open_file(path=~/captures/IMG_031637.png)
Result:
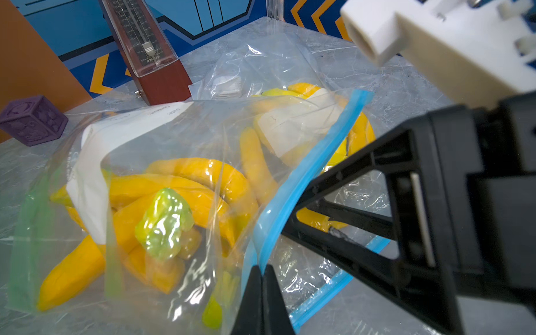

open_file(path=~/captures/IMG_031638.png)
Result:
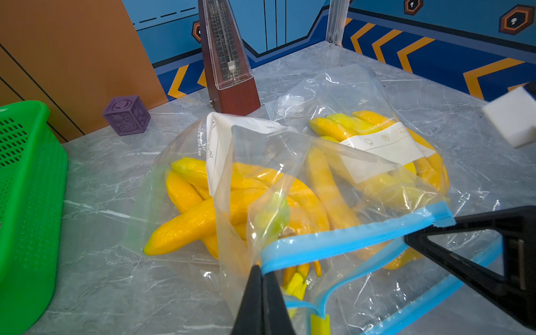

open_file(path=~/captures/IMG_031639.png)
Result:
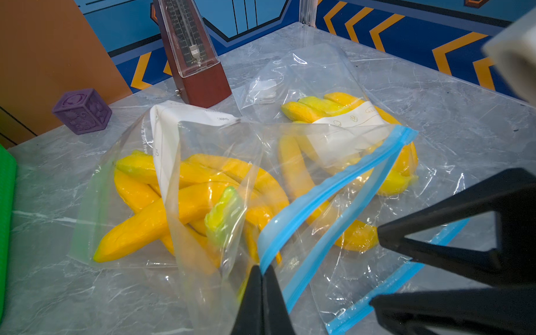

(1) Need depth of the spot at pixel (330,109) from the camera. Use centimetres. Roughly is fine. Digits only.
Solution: 28
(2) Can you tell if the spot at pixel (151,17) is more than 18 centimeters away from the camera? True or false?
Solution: True
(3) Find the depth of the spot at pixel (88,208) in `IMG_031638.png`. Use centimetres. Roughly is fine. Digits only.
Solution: 31
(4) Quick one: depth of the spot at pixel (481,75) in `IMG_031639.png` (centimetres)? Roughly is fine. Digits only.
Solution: 43
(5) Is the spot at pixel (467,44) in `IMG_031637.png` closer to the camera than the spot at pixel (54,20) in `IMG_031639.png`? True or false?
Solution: True
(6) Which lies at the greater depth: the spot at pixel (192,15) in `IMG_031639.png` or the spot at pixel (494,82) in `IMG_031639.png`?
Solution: spot at pixel (494,82) in `IMG_031639.png`
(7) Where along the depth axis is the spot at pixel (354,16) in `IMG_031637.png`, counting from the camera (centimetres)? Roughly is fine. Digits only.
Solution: 10
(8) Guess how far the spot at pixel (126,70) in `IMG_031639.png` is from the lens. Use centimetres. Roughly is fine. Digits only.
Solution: 44
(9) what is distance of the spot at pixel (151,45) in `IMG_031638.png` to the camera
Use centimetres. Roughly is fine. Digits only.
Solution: 43
